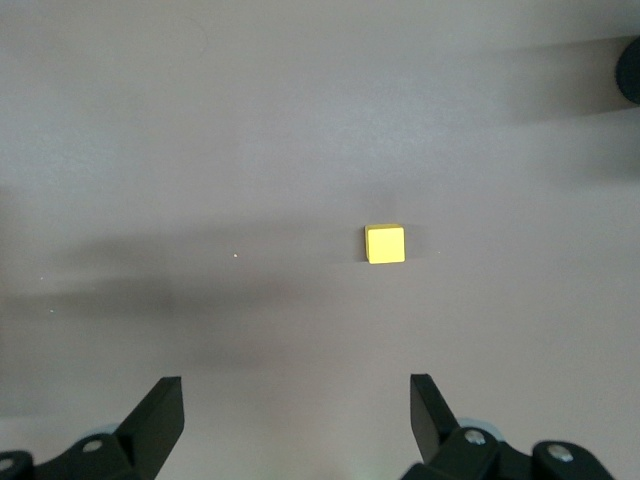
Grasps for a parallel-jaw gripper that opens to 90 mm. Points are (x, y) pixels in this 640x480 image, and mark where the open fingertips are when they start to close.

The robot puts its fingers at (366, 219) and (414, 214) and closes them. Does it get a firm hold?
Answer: No

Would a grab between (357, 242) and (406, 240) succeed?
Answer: Yes

